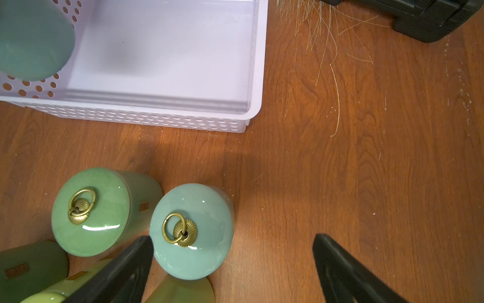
Q: How wide is the blue-grey canister @ x=192, y=231 from the gripper's point of view? I need it in millimetres.
A: 78mm
